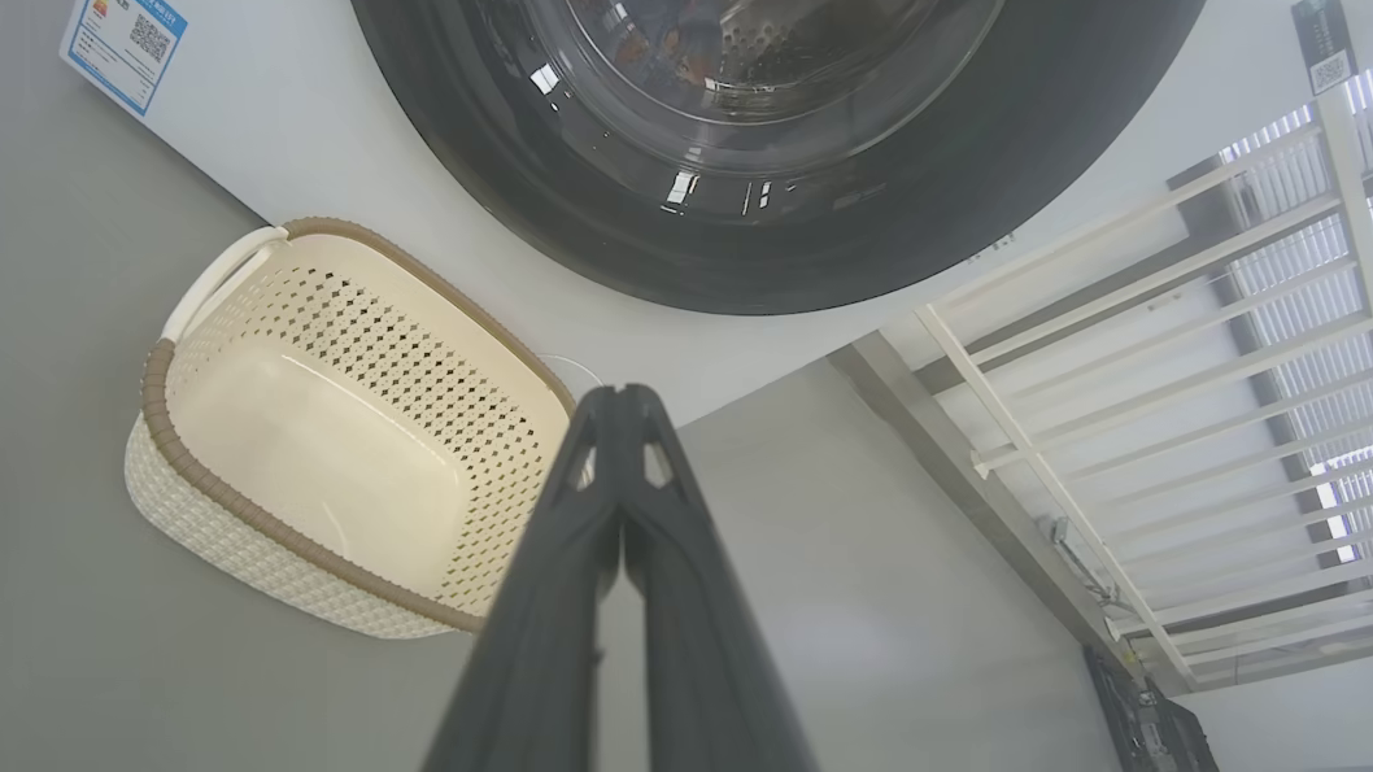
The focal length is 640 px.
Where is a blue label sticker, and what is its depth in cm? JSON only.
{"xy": [127, 34], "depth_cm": 43.6}
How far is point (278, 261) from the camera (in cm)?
41.8
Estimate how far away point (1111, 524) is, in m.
1.858
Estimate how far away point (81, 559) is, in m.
0.353
